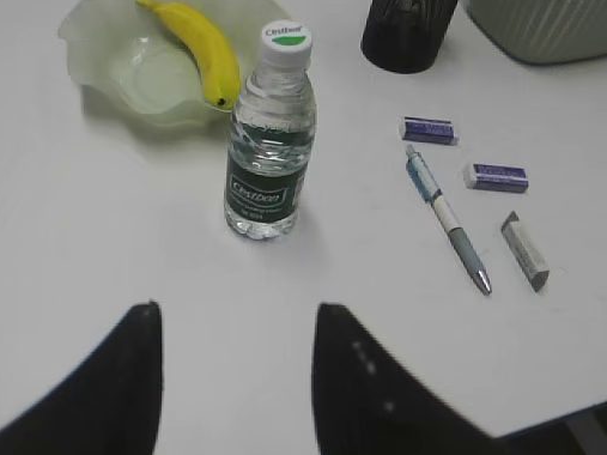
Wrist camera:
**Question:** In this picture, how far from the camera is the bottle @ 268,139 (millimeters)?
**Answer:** 375 millimeters.

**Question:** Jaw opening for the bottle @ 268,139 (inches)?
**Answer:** 2.2 inches.

